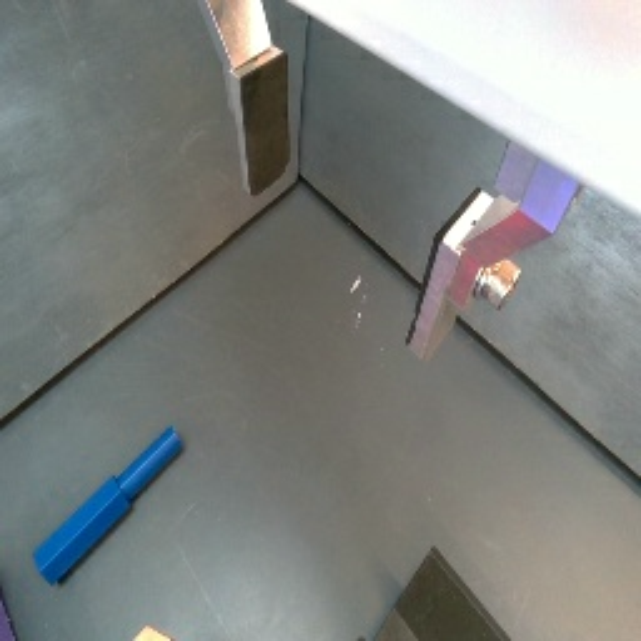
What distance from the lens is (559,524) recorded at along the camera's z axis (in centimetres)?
27.2

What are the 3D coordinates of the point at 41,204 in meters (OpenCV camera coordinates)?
(-0.215, -0.071, 0.307)

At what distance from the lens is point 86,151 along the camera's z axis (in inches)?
12.67

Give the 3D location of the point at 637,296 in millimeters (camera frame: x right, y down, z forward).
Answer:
(234, -14, 280)

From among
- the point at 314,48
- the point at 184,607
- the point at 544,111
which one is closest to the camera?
the point at 544,111

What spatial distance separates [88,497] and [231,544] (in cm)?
10.9

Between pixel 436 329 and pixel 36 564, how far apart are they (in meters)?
0.265

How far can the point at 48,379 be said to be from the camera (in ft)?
1.031

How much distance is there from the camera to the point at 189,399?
1.039 feet

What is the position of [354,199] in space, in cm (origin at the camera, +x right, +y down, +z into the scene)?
(4.2, -9.5, 40.0)

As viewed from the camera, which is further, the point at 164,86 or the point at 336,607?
the point at 164,86

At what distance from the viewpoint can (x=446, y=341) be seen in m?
0.343

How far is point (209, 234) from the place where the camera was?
380mm

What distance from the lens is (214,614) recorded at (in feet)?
0.810

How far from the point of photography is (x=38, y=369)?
0.311 meters

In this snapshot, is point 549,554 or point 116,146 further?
point 116,146

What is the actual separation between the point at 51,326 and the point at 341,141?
29.5 cm

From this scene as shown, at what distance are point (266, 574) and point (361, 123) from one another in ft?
1.034

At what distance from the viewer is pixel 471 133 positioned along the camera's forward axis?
335mm

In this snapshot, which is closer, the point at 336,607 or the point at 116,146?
the point at 336,607

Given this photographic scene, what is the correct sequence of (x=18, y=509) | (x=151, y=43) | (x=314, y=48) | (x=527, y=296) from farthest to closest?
1. (x=314, y=48)
2. (x=151, y=43)
3. (x=527, y=296)
4. (x=18, y=509)

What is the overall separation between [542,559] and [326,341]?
196 millimetres

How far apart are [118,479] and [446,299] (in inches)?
9.66
